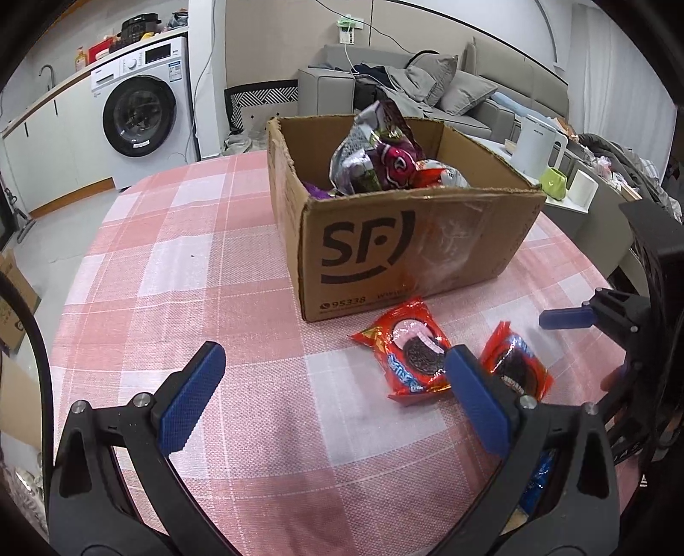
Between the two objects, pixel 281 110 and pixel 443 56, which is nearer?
pixel 443 56

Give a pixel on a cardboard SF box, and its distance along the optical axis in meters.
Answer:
(411, 244), 0.151 meters

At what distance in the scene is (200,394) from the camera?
82mm

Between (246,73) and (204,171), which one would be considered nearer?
(204,171)

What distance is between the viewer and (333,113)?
1.128m

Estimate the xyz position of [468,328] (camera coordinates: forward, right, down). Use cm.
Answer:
(18.4, 10.5, 4.6)

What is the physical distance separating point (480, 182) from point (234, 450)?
30.7 centimetres

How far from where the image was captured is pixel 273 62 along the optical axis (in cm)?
139.5

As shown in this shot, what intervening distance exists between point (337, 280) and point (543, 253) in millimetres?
300

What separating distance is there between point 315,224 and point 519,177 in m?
0.193

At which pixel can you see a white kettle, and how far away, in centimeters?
(535, 146), 67.4 centimeters

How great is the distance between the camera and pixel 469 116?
150.6 cm

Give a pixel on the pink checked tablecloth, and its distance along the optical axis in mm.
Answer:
[180, 274], 216 mm

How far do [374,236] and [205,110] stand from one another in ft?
4.869

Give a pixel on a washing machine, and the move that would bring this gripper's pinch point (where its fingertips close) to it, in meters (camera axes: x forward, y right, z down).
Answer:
[141, 111], offset (0.875, -1.105, -0.939)

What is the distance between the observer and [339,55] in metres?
1.335

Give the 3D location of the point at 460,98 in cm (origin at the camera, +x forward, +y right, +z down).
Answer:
(134.5, 85.0, -114.6)

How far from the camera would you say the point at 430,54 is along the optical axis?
1.229 meters

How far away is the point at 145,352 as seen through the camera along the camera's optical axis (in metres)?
0.158

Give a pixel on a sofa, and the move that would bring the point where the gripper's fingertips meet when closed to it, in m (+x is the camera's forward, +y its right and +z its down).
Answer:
(326, 93), offset (0.904, -0.033, -0.856)

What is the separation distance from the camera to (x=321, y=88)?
39.86 inches

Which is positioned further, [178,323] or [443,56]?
[443,56]
